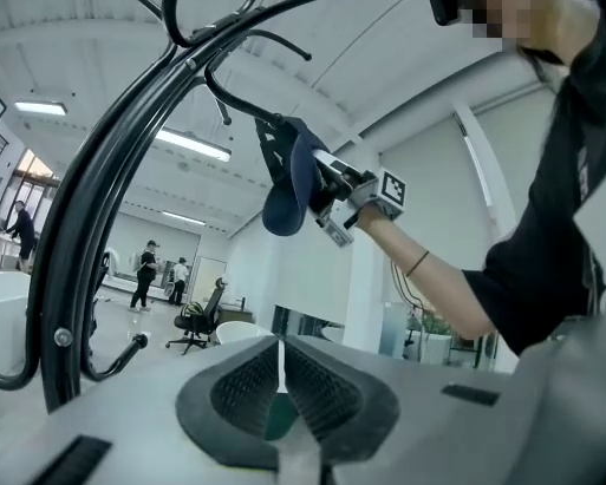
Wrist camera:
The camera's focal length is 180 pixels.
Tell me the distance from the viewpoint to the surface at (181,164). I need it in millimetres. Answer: It's 2062 millimetres away.
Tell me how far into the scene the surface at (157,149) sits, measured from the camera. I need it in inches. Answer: Approximately 85 inches.
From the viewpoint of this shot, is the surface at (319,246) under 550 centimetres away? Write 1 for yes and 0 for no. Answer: 1
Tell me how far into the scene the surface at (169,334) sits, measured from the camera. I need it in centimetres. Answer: Around 231 centimetres.
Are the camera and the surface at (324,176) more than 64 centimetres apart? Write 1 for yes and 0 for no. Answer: 0
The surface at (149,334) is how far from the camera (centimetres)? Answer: 203 centimetres, roughly.
